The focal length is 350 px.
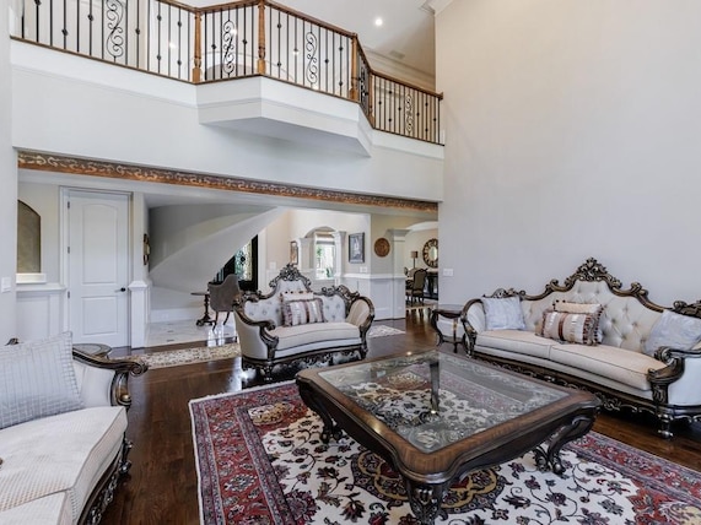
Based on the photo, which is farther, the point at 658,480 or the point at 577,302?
the point at 577,302

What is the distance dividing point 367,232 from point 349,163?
2934 millimetres

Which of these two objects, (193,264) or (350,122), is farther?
(193,264)

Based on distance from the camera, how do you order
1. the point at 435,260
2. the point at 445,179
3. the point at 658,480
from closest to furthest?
the point at 658,480, the point at 445,179, the point at 435,260

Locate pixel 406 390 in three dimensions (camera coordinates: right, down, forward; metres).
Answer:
(0.38, 0.85, 2.29)

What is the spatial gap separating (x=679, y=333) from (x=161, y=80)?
18.0 feet

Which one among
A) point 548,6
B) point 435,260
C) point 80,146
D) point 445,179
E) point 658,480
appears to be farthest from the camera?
point 435,260

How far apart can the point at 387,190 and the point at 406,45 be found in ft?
12.9

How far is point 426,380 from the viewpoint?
248 centimetres

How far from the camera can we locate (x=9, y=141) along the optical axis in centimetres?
319

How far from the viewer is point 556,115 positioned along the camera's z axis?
13.8 feet

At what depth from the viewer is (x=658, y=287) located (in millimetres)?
3308

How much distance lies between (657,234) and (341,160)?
372 cm

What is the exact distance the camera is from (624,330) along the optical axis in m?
3.33

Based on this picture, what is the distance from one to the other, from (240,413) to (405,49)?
24.5 ft

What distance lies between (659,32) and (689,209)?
1.79 metres

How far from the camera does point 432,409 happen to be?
1990 mm

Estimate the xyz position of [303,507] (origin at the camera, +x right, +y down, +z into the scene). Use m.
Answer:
(-0.24, 1.26, 1.81)

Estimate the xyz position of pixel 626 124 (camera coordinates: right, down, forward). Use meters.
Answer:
(2.91, -1.45, 3.54)

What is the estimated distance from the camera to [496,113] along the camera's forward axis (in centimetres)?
491

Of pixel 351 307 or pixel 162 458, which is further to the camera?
pixel 351 307

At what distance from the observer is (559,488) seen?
188 centimetres

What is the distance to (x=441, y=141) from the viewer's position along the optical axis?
18.7 feet
